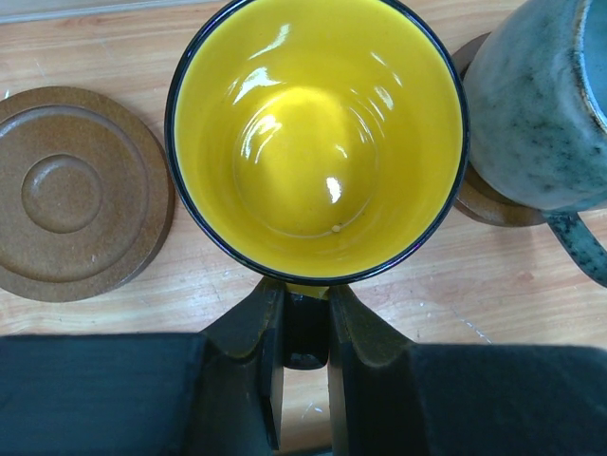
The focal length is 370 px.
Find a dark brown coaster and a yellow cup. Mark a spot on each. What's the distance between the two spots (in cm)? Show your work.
Dark brown coaster: at (71, 195), depth ~ 19.2 cm
Yellow cup: at (318, 142), depth ~ 13.7 cm
Gap across the image ~ 12.8 cm
Depth gap = 19.2 - 13.7 = 5.5 cm
Total distance = sqrt(gap across the image**2 + depth gap**2) = sqrt(12.8**2 + 5.5**2) = 13.9 cm
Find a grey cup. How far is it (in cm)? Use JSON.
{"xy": [536, 104], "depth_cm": 12.9}
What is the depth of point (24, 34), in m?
0.196
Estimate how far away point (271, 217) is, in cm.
14.0
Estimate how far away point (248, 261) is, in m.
0.101
